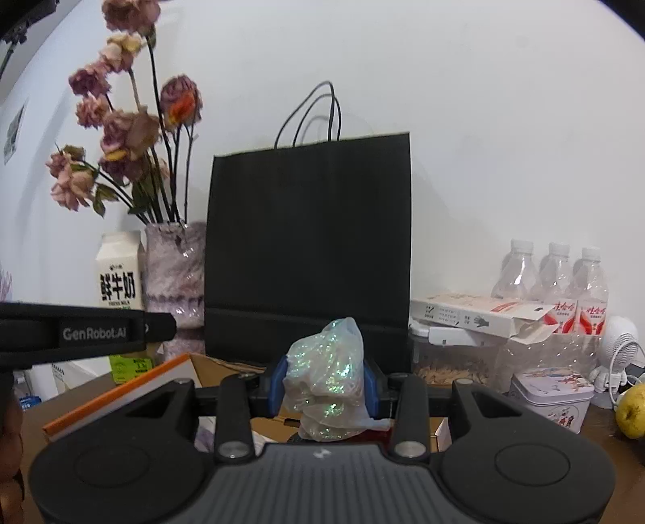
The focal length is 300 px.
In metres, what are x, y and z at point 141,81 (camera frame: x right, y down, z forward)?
(-0.442, -0.507, 0.489)

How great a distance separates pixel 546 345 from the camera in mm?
310

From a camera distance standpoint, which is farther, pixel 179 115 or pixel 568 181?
pixel 568 181

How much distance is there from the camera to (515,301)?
29.6 centimetres

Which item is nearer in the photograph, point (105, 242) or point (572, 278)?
point (572, 278)

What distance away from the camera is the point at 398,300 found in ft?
0.962

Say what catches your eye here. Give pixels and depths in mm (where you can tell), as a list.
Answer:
- crumpled iridescent plastic bag (329, 382): 120 mm
- yellow fruit (633, 410)
- printed tin (552, 396): 239 mm
- flat white box (479, 312): 266 mm

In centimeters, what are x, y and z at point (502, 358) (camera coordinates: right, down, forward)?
(21.2, 8.1, 30.5)

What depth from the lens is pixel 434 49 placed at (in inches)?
13.18

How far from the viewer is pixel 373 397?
3.90 inches

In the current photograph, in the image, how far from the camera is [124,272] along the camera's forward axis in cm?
36.4

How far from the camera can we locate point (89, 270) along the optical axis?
0.612 metres

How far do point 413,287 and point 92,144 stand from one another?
0.876 meters

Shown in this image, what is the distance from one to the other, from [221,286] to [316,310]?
126mm

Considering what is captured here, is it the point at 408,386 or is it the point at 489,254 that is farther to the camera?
the point at 489,254

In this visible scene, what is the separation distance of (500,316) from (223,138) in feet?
1.612

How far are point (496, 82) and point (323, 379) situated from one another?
0.485 meters

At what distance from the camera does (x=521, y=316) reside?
0.238 meters
